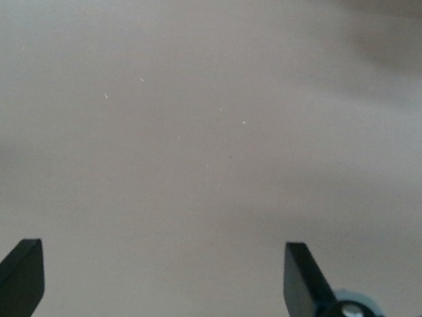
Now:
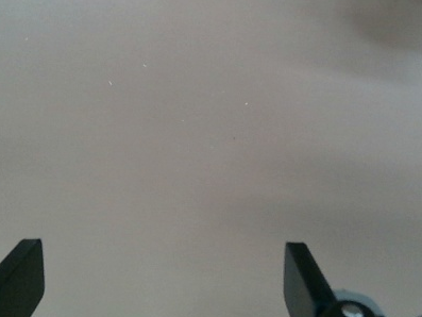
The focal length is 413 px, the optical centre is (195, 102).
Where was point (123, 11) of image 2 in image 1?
[122, 24]
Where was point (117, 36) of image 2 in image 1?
[115, 49]
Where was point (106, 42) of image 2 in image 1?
[104, 54]
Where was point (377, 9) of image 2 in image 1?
[381, 31]
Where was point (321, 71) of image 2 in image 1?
[321, 93]
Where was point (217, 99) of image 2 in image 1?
[214, 117]
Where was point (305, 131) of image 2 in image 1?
[303, 153]
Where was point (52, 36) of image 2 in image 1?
[49, 47]
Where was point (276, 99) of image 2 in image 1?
[275, 119]
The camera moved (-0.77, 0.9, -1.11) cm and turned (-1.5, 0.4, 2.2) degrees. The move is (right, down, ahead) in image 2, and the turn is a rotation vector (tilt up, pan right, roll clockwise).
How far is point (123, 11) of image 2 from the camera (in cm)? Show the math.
Same point in image 1: (122, 24)
Lens distortion: small
With the camera's turn undone = (122, 24) rotated by (1.5, -0.4, -2.2) degrees = (115, 16)
Parallax in x = 115 − 123 = -8 px, too small to triangulate
Depth by eye ≈ 56.1 cm
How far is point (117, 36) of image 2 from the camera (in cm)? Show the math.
Same point in image 1: (115, 49)
Lens distortion: small
With the camera's turn undone = (115, 49) rotated by (1.5, -0.4, -2.2) degrees = (110, 41)
Parallax in x = 110 − 117 = -7 px, too small to triangulate
Depth by eye ≈ 56.6 cm
